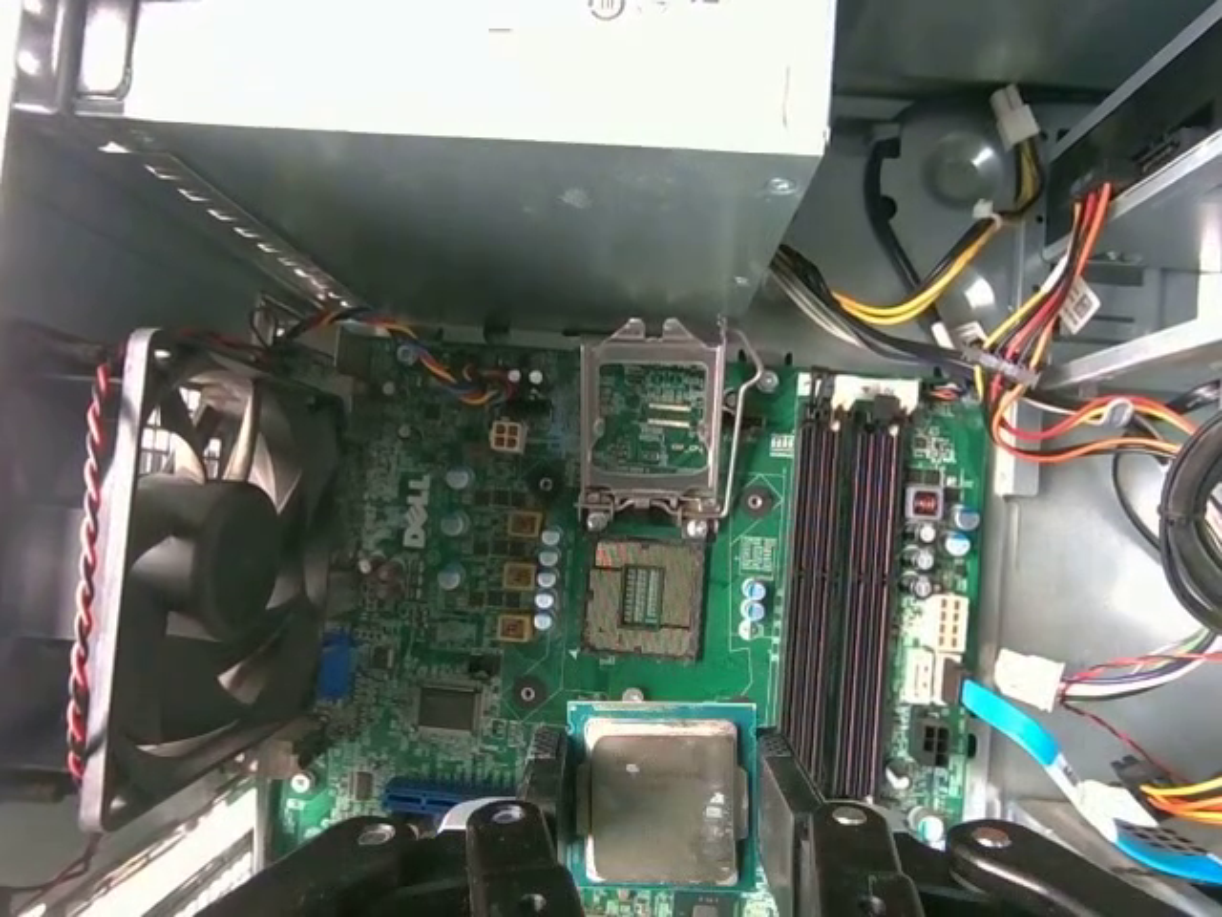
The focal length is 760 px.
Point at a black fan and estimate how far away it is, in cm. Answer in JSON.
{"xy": [193, 575], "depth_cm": 16.0}
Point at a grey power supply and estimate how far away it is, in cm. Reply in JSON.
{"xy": [480, 98], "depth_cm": 13.5}
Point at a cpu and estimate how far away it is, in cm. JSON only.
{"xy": [659, 820], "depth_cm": 14.9}
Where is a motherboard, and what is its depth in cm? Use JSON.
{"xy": [442, 518], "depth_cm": 27.4}
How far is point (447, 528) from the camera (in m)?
0.27
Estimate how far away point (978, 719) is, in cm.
26.5
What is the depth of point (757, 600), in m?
0.27
